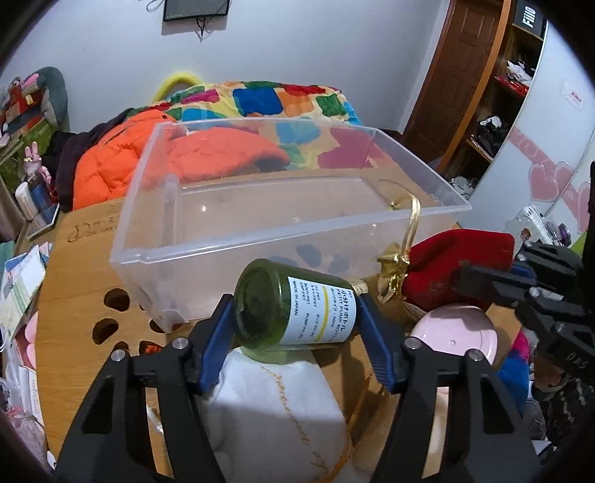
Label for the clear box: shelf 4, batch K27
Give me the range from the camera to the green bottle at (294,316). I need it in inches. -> 3.2
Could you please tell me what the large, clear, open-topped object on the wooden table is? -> A clear plastic box
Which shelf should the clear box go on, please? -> Shelf 4
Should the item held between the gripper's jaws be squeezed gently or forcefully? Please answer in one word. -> Gently
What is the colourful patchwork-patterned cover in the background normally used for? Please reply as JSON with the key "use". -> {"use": "covering a bed"}
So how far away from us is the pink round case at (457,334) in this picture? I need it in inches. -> 4.1
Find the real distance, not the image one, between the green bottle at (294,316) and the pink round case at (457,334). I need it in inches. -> 4.0
